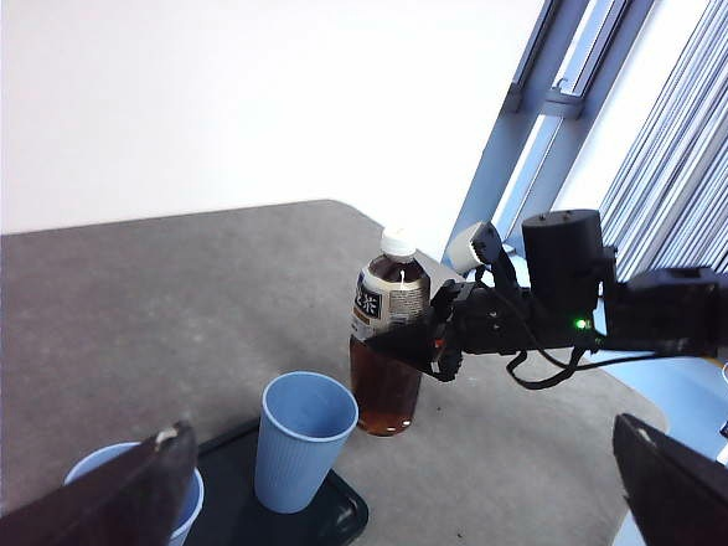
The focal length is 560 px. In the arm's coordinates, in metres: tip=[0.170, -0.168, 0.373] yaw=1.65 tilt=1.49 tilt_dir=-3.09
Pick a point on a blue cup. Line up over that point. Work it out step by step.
Blue cup: at (310, 410)
Spot straight below the gripper: below the image
Offset right in the image: about -0.020 m
Offset up in the image: about 0.336 m
Image right, in the arm's axes = (cos(yaw), sin(yaw)) = (cos(1.65), sin(1.65)) = (-0.079, 0.997)
Image up, in the arm's axes = (-sin(yaw), cos(yaw)) = (-0.997, -0.079)
Move = offset right * image right + offset up * image up = -0.020 * (-0.079, 0.997) + 0.336 * (-0.997, -0.079) = (-0.333, -0.046) m
Goal = tip + move = (0.170, -0.168) + (-0.333, -0.046) = (-0.163, -0.214) m
Length of the move = sqrt((-0.333)^2 + (-0.046)^2) = 0.336 m
Lined up before the move (within 0.02 m)? 0.336 >= 0.02, so no
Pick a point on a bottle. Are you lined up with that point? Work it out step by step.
Bottle: at (392, 290)
Spot straight below the gripper: below the image
Offset right in the image: about 0.026 m
Offset up in the image: about 0.375 m
Image right, in the arm's axes = (cos(yaw), sin(yaw)) = (cos(1.65), sin(1.65)) = (-0.079, 0.997)
Image up, in the arm's axes = (-sin(yaw), cos(yaw)) = (-0.997, -0.079)
Move = offset right * image right + offset up * image up = 0.026 * (-0.079, 0.997) + 0.375 * (-0.997, -0.079) = (-0.376, -0.004) m
Goal = tip + move = (0.170, -0.168) + (-0.376, -0.004) = (-0.206, -0.172) m
Length of the move = sqrt((-0.376)^2 + (-0.004)^2) = 0.376 m
Lined up (within 0.02 m)? 0.376 >= 0.02, so no
